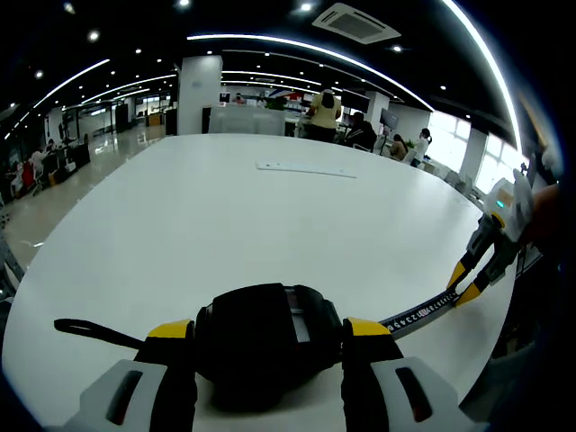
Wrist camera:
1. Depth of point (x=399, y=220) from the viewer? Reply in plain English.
That's 0.328 metres.
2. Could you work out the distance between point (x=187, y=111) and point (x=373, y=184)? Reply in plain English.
About 5.373 metres apart.
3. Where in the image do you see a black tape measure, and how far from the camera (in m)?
(x=265, y=337), 0.070 metres
